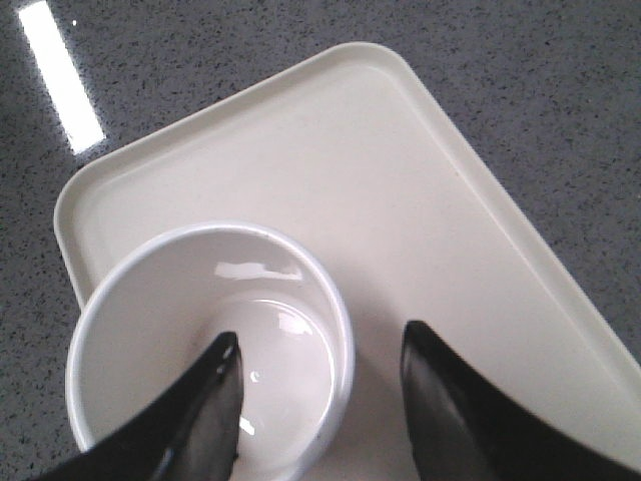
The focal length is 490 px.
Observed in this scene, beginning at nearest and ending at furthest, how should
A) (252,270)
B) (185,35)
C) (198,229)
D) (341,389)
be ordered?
(341,389), (198,229), (252,270), (185,35)

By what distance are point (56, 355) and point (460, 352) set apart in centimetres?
20.8

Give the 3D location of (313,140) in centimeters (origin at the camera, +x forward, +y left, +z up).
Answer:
(29.4, 0.2, 5.3)

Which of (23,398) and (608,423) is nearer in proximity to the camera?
(608,423)

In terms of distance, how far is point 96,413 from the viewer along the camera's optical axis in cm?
16.8

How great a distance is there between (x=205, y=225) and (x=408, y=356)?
4.02 inches

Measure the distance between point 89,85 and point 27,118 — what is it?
0.044m

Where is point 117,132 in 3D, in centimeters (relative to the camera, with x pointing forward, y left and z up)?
(31.0, 12.4, 6.0)

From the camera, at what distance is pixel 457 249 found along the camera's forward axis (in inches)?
10.32

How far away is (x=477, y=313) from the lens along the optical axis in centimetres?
24.9

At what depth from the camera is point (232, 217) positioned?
28.0cm

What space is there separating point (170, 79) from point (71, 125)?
6.8 centimetres

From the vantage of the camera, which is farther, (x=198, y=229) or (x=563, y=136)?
(x=563, y=136)

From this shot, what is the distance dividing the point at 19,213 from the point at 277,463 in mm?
207

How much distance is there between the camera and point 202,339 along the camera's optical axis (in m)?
0.254

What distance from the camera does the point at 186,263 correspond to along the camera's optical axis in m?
0.196

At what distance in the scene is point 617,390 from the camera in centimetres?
23.1

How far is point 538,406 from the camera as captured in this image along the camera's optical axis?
9.13 inches

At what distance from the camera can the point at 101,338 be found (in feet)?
0.595

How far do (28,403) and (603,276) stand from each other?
0.300 metres

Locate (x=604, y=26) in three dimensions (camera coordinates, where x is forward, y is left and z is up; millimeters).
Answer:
(311, -180, 127)

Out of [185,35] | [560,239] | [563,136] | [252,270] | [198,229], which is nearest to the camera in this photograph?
[198,229]

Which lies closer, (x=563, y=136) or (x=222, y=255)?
(x=222, y=255)
